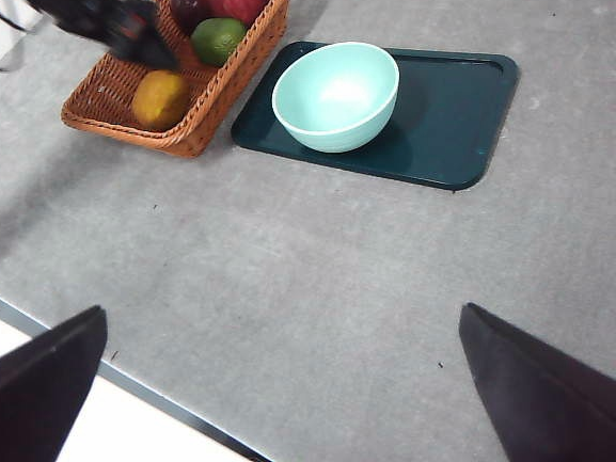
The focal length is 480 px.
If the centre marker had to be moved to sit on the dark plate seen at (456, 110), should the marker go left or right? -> Right
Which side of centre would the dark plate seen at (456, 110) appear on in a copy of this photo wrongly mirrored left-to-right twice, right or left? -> Right
